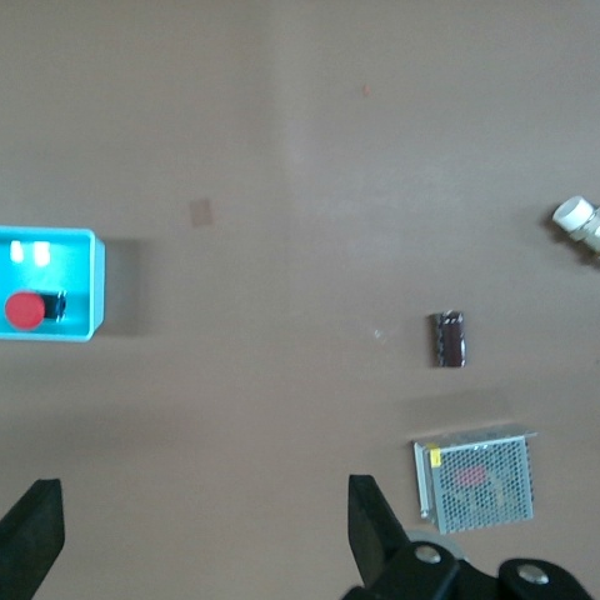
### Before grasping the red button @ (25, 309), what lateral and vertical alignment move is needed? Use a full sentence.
To aim the arm at the red button @ (25, 309), jog it 19.7 cm left and 3.2 cm up.

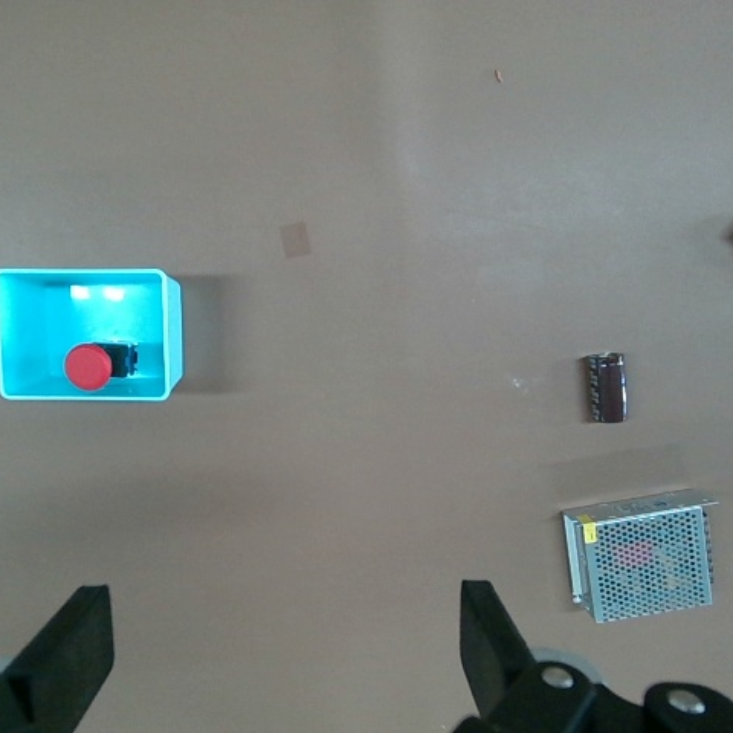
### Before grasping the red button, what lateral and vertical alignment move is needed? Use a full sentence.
To aim the arm at the red button, jog it 18.3 cm left and 4.3 cm up.

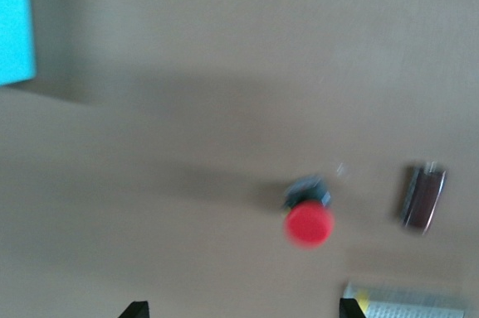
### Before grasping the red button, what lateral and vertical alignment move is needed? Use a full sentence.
To aim the arm at the red button, jog it 4.6 cm right and 2.1 cm up.

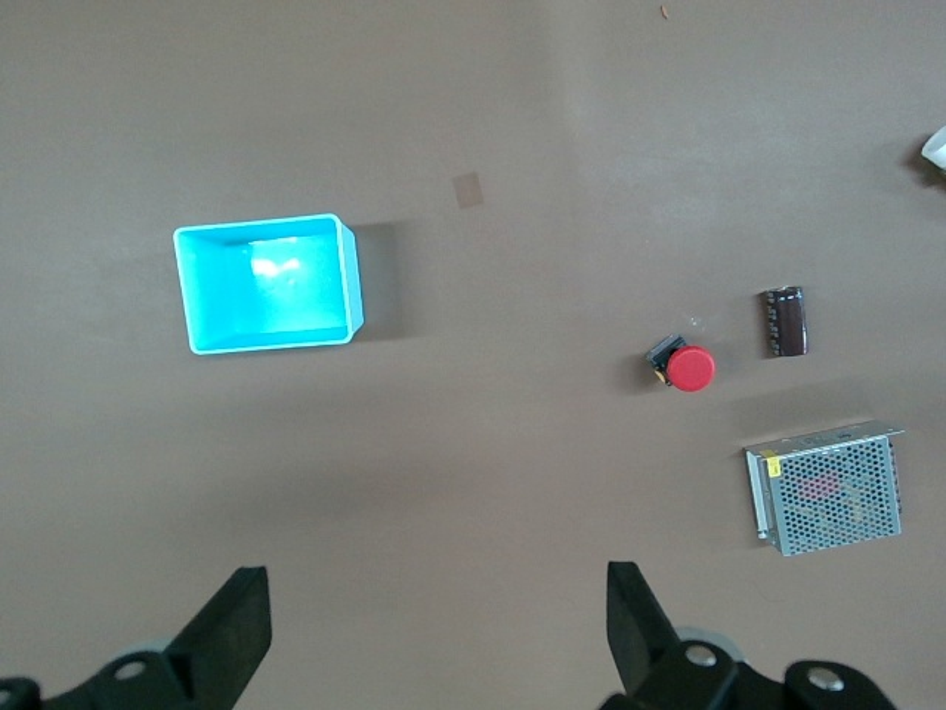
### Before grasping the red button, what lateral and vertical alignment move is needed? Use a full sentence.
To aim the arm at the red button, jog it 18.8 cm right and 2.8 cm up.

